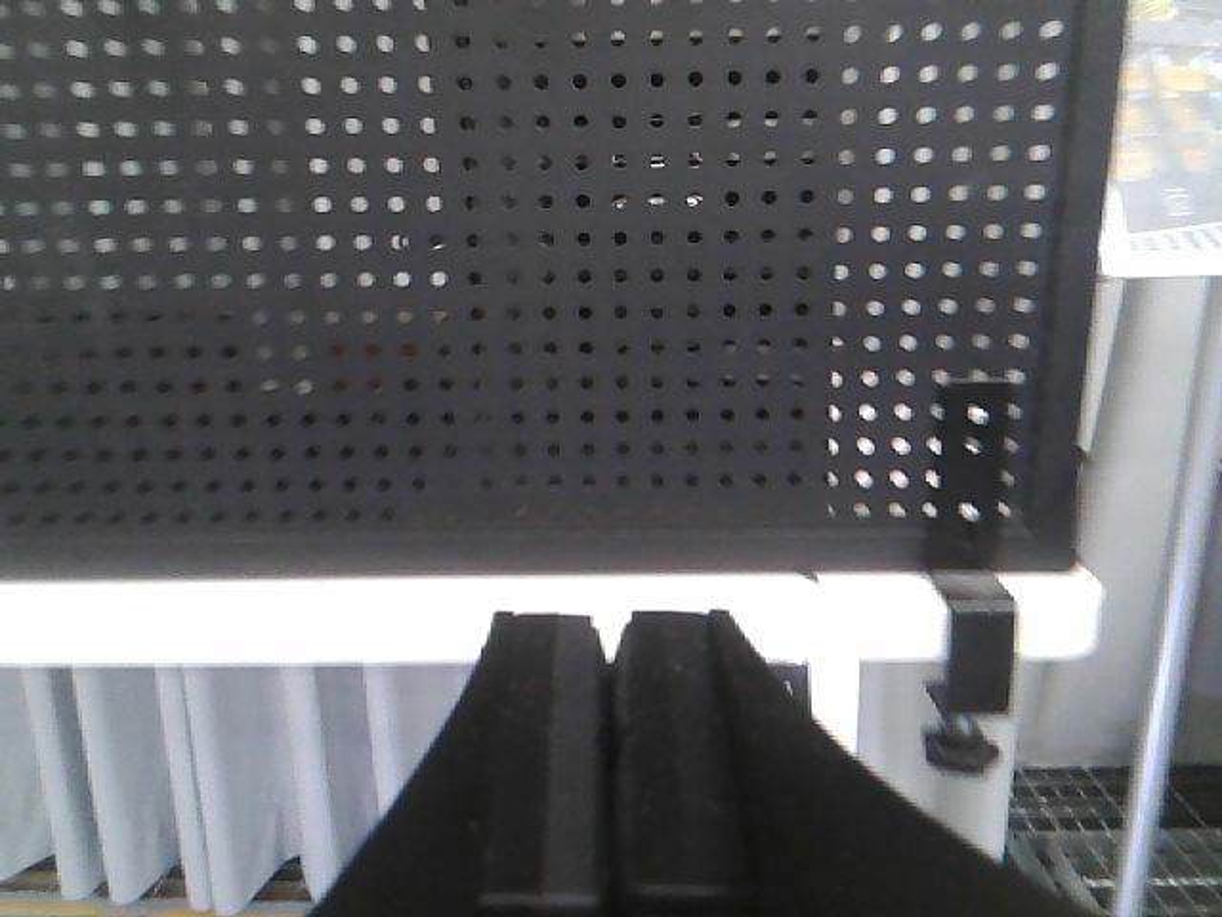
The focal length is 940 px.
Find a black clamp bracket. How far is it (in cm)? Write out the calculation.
Position in the image: (965, 530)
Opposite edges: (969, 772), (973, 383)
Span in the image = √((973 - 969)² + (772 - 383)²) = 389 px
True span ≈ 18.1 cm
Distance = focal length · true span / span in the image = 940 · 18.1 / 389 = 43.7 cm
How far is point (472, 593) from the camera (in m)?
0.446
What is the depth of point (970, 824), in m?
1.233
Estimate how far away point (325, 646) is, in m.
0.438
